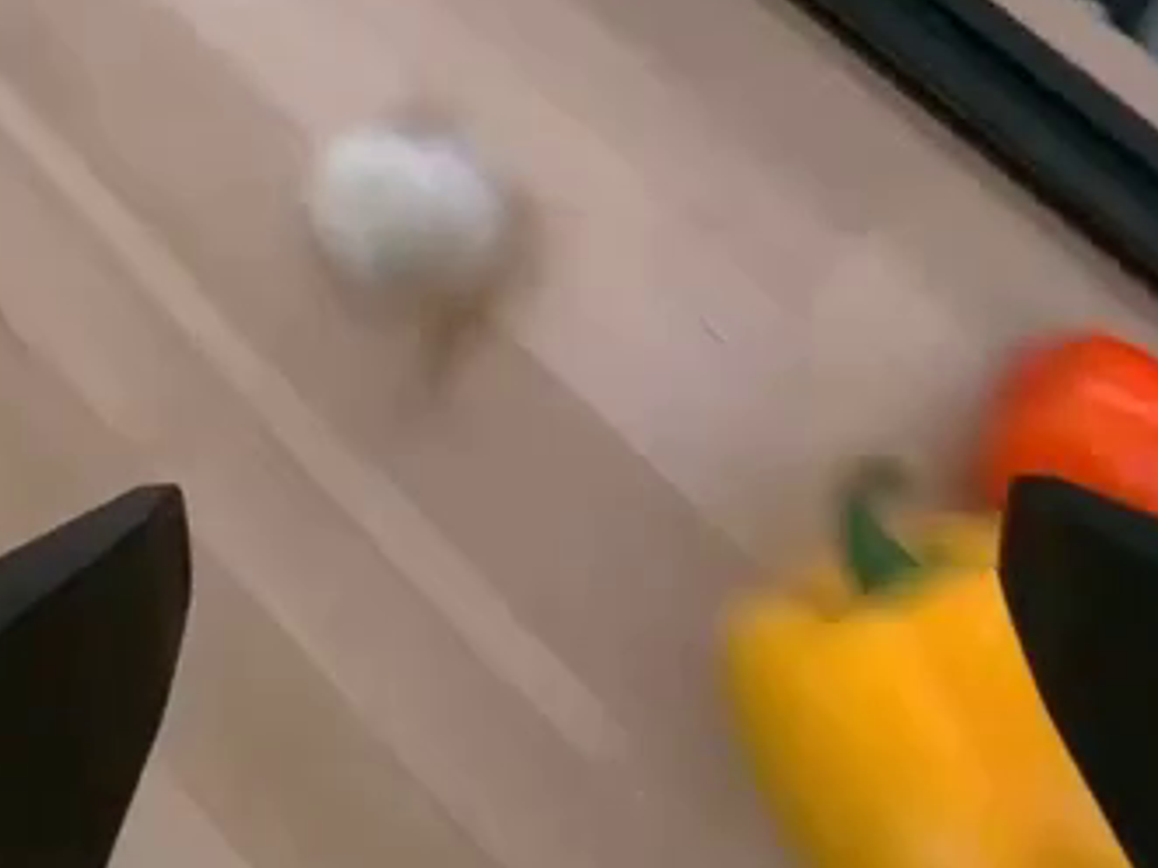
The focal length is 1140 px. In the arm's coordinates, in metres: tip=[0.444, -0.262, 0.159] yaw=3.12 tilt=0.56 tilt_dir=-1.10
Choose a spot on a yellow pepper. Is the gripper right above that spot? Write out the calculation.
Yellow pepper: pixel (939, 813)
Spot straight below the gripper: (712, 531)
Gap right in the picture: about 0.040 m
Gap up in the picture: about -0.043 m
Picture right, in the arm's axes = (cos(yaw), sin(yaw)) = (cos(3.12), sin(3.12)) = (-1.000, 0.022)
Picture up, in the arm's axes = (-sin(yaw), cos(yaw)) = (-0.022, -1.000)
Move = gap right * picture right + gap up * picture up = 0.040 * (-1.000, 0.022) + (-0.043) * (-0.022, -1.000) = (-0.039, 0.044) m
Target = tip + move = (0.444, -0.262) + (-0.039, 0.044) = (0.405, -0.218) m
Length of the move = sqrt((-0.039)^2 + 0.044^2) = 0.059 m
Lined up (within 0.02 m)? 0.059 >= 0.02, so no
